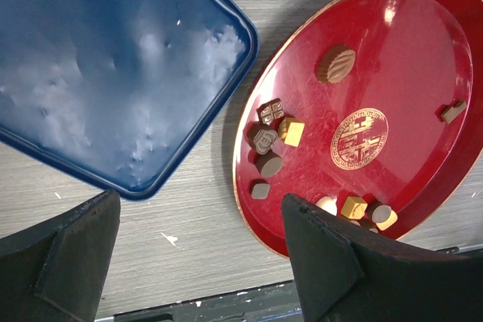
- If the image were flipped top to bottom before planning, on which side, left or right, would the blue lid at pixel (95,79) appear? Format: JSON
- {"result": "left"}
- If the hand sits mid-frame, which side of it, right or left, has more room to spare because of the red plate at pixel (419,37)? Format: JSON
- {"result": "left"}
